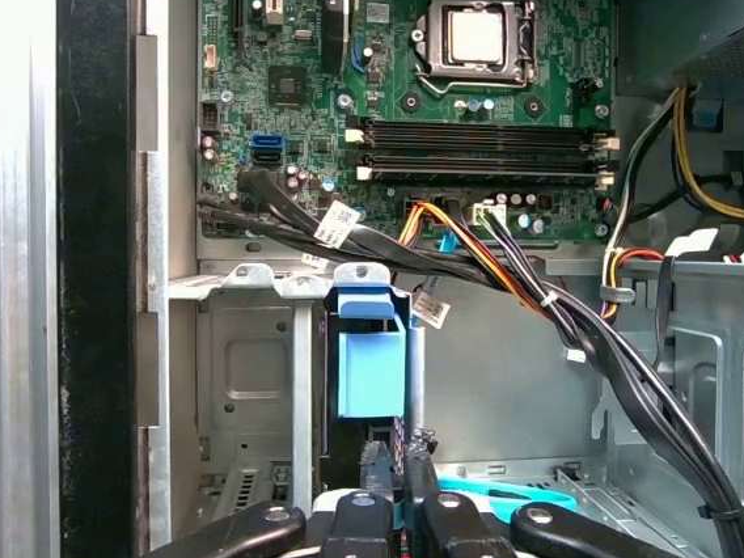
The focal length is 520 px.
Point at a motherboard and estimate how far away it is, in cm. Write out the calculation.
Pixel: (392, 75)
Opposite edges: (201, 93), (611, 93)
Size in the image = 611 - 201 = 410 px
Physical size ≈ 24.3 cm
Depth = focal length * physical size / size in the image = 520 * 24.3 / 410 = 30.8 cm
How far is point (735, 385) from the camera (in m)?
0.221
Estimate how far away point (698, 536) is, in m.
0.246
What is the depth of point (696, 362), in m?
0.254
